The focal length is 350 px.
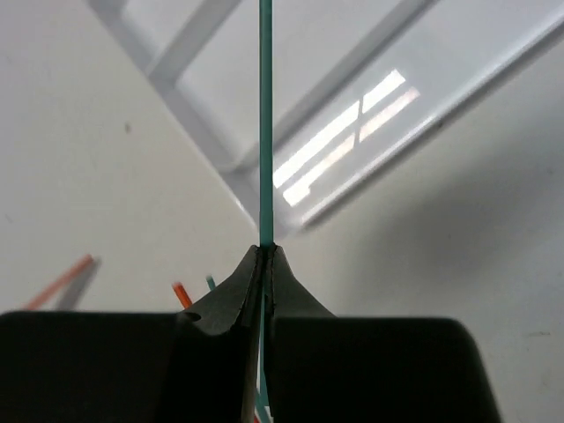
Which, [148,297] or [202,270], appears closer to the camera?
[202,270]

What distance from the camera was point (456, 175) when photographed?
239 mm

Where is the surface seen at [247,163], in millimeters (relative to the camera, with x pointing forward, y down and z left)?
(284, -44, 29)

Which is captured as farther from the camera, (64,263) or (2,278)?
(2,278)

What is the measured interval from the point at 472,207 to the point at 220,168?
0.19 m

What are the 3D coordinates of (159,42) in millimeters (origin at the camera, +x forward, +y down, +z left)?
(288, -147, 104)

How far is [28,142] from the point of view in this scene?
14.33 inches

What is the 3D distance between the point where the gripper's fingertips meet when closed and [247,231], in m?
0.15

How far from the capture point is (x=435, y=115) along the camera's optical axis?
0.23 meters

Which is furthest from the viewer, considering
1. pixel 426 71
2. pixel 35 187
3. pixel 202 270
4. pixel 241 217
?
pixel 35 187

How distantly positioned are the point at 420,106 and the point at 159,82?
20.6 centimetres

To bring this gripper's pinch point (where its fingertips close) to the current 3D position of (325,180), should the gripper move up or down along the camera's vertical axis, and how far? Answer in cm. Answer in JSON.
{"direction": "up", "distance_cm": 4.5}

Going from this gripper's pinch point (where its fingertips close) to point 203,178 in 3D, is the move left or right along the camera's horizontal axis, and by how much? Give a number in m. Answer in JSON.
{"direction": "left", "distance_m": 0.063}

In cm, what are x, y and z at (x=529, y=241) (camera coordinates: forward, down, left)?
(23.1, 1.7, -16.7)

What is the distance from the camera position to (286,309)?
0.08 metres

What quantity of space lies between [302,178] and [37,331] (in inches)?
9.73

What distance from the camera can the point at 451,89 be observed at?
0.751 ft

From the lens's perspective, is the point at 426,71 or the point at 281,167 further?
the point at 281,167

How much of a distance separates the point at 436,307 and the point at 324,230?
0.336ft

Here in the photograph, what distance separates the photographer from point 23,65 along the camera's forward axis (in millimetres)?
346

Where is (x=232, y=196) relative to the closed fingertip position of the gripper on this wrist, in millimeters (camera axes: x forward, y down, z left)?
(124, -33, 33)

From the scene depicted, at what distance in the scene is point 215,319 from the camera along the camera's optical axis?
75 mm

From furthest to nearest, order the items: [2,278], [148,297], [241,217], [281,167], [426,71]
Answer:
[2,278]
[148,297]
[241,217]
[281,167]
[426,71]

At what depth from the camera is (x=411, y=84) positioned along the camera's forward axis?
23.6 centimetres

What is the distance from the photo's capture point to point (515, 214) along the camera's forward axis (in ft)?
0.76

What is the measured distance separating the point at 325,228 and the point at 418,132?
9.8 cm

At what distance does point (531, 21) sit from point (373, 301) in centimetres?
21.4
